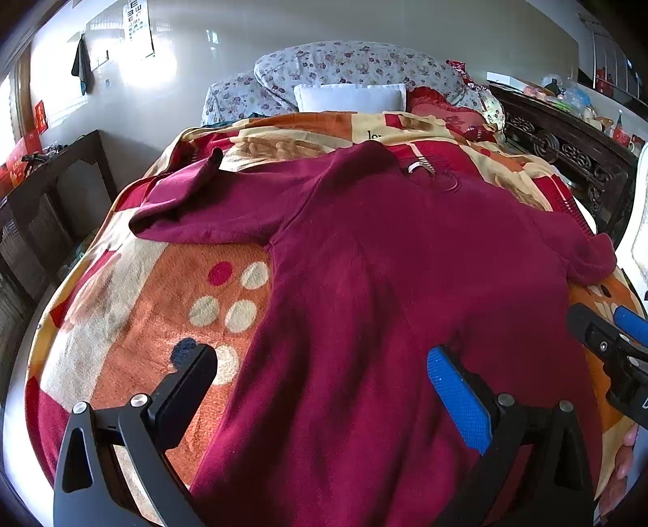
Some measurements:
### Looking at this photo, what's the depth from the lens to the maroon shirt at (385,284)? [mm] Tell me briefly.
Depth: 228 millimeters.

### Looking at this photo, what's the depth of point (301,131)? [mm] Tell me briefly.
Depth: 460 millimeters.

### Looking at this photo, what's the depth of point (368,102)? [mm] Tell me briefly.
Depth: 703 millimeters.

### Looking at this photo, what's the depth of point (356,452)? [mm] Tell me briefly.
Depth: 133 millimeters.

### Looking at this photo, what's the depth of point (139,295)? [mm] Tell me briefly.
Depth: 228 millimeters.

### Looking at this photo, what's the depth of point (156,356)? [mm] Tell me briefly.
Depth: 187 millimeters.

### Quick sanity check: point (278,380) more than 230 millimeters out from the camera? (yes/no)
no

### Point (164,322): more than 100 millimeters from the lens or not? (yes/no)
yes

